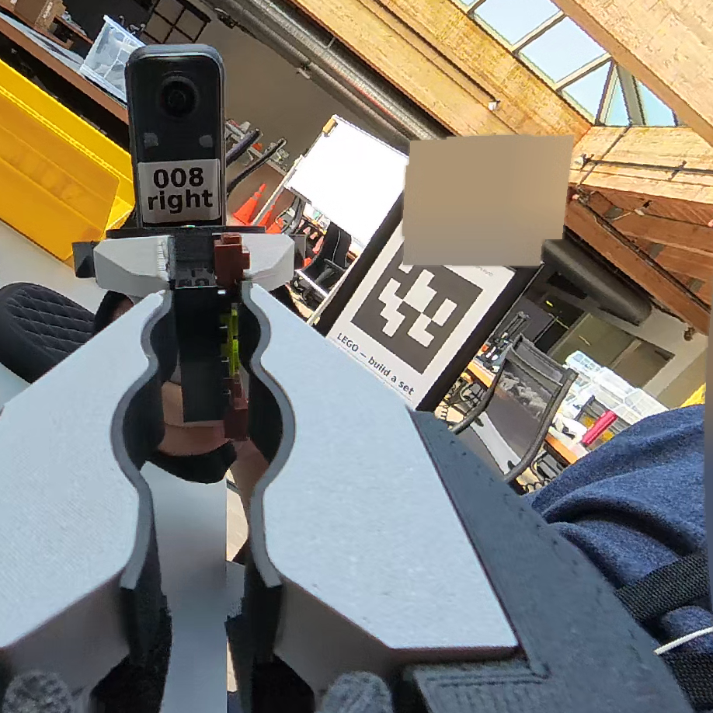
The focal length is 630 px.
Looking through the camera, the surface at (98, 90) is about 156 centimetres away.
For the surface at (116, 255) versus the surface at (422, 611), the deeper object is the surface at (116, 255).
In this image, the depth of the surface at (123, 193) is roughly 73 centimetres.
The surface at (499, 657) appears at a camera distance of 7 centimetres.
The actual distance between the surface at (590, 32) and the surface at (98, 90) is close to 410 centimetres.
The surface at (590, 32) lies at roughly 470 centimetres from the camera.
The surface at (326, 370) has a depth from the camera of 11 centimetres.
